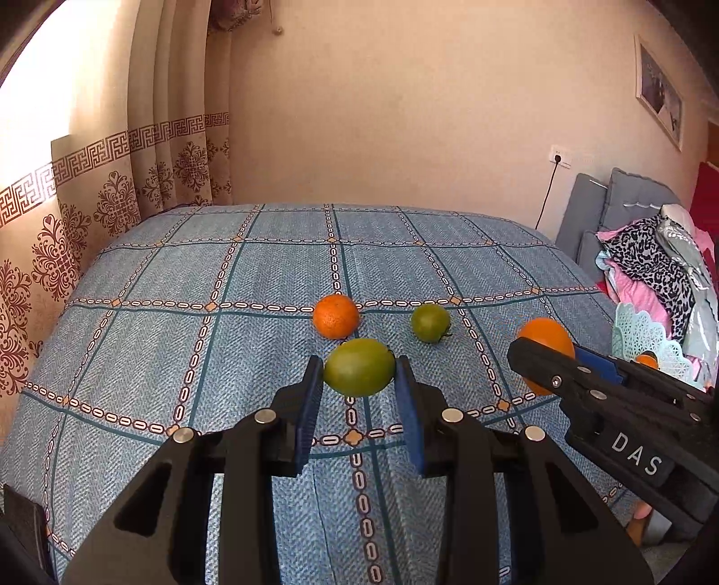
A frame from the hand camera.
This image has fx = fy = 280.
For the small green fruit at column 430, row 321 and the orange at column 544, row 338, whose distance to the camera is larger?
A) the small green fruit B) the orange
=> A)
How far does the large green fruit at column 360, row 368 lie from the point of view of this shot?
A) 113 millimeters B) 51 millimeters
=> A)
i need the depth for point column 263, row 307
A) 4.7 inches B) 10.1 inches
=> B)
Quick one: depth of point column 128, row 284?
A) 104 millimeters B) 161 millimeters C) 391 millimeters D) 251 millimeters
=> D)
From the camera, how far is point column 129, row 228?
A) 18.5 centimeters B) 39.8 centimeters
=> B)
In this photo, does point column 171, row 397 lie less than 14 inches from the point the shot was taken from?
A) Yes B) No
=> A)
